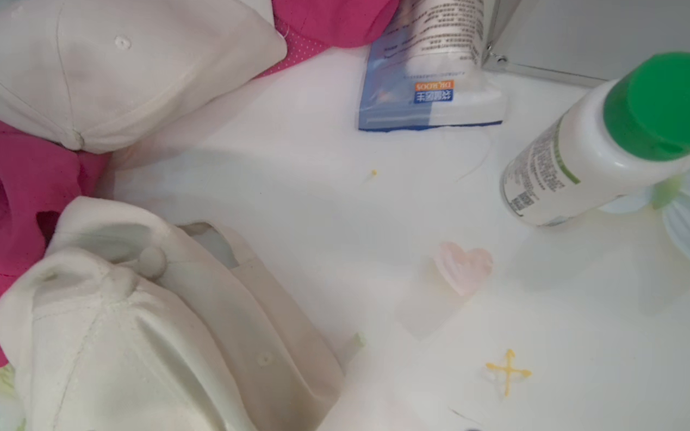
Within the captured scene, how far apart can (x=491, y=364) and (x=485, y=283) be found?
48mm

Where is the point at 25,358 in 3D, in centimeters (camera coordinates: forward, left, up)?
(15.3, 15.9, -6.6)

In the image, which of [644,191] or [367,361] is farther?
[644,191]

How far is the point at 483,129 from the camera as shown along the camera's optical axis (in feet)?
0.94

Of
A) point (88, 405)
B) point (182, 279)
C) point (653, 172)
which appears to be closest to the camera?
point (88, 405)

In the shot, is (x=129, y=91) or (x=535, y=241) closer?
(x=129, y=91)

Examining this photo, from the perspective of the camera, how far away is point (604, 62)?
285 mm

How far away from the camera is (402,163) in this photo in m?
0.28

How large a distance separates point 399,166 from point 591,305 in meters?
0.15

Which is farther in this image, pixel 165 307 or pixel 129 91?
pixel 129 91

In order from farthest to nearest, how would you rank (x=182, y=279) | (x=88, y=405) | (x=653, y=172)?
(x=653, y=172)
(x=182, y=279)
(x=88, y=405)

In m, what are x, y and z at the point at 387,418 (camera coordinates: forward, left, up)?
(0.239, -0.025, -0.124)

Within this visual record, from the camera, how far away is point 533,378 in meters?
0.25

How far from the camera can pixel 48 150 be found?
0.22 m

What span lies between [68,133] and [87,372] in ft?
0.54

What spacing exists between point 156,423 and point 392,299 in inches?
6.45

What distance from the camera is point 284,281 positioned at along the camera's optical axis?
255 millimetres

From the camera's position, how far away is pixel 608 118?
0.611ft

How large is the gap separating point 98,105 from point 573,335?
0.34 meters

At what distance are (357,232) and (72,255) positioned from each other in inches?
6.98

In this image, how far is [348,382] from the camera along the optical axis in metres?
0.24

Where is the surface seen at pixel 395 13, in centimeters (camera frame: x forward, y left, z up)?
(29.2, -3.4, 13.9)

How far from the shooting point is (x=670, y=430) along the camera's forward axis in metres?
0.25
